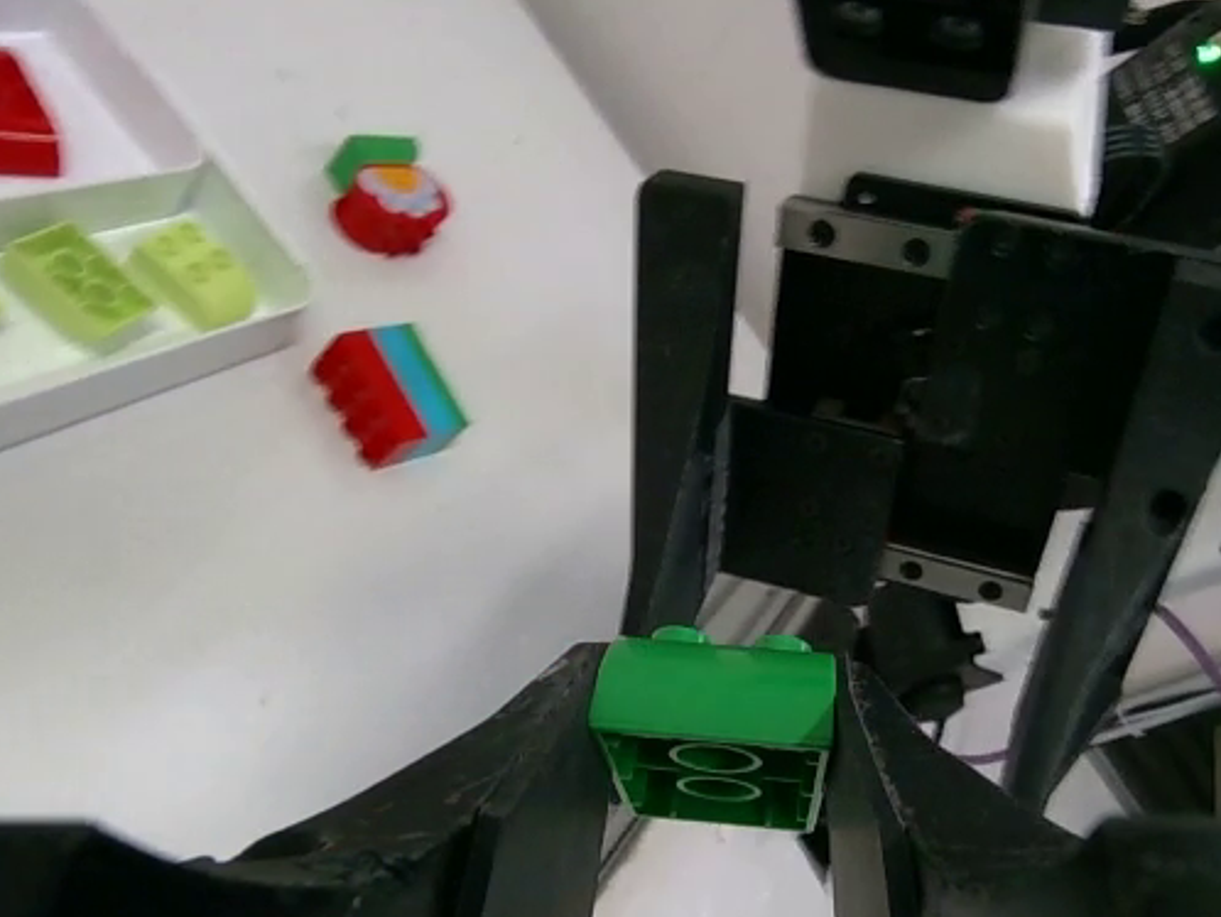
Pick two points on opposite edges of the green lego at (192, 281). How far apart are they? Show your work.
Physical span ≈ 3.7 cm
Edges: (172, 306), (222, 246)
Apparent span = √((222 − 172)² + (306 − 246)²) = 78 px
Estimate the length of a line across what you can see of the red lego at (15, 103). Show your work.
Physical span ≈ 5.2 cm
Edges: (15, 57), (15, 175)
Apparent span = 175 − 57 = 118 px
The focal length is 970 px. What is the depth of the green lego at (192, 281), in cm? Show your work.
Depth = focal length × physical span ÷ apparent span = 970 × 3.7 ÷ 78 = 46.0 cm
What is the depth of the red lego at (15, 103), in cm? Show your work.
Depth = focal length × physical span ÷ apparent span = 970 × 5.2 ÷ 118 = 42.7 cm
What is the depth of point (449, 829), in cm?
7.7
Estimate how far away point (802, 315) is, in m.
0.22
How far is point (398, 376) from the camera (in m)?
0.49
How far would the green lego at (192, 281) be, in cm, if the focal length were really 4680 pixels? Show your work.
Depth = focal length × physical span ÷ apparent span = 4680 × 3.7 ÷ 78 = 222.0 cm
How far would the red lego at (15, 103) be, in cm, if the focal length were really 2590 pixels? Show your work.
Depth = focal length × physical span ÷ apparent span = 2590 × 5.2 ÷ 118 = 114.1 cm
